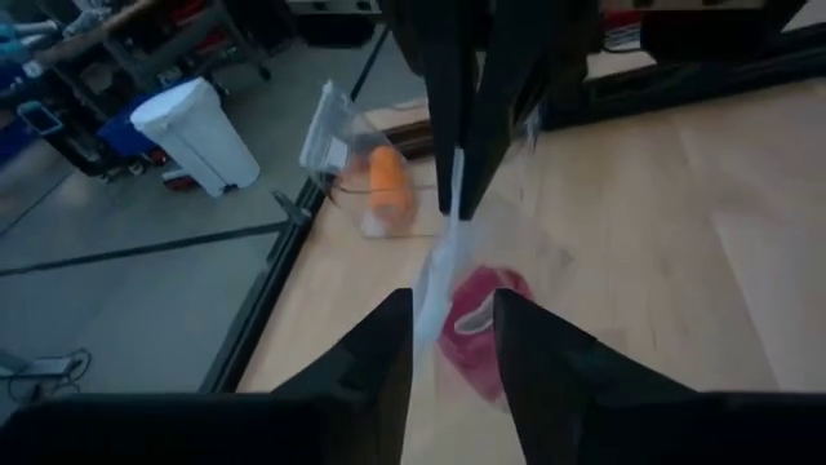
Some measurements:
L/R of the orange roll at (387,189) w.r.t. gripper	left
the orange roll at (387,189) depth along approach from the jaw tips (millimetres)	388
